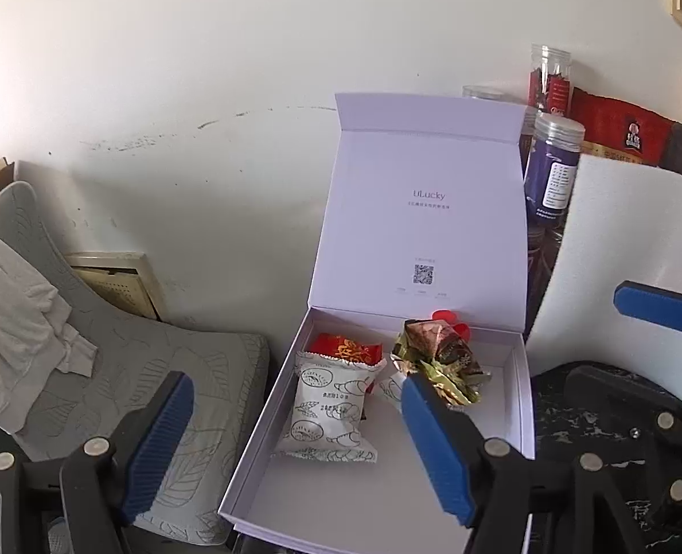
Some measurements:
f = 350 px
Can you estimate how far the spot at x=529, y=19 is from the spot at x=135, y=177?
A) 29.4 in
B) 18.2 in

A

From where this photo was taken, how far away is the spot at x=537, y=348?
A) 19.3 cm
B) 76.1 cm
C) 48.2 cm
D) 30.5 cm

D

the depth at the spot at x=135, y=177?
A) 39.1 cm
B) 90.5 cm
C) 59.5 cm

C

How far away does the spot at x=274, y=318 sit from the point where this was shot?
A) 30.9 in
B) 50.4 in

A

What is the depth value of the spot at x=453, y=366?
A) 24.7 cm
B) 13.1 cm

A

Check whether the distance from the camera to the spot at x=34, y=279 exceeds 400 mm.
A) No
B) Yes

B

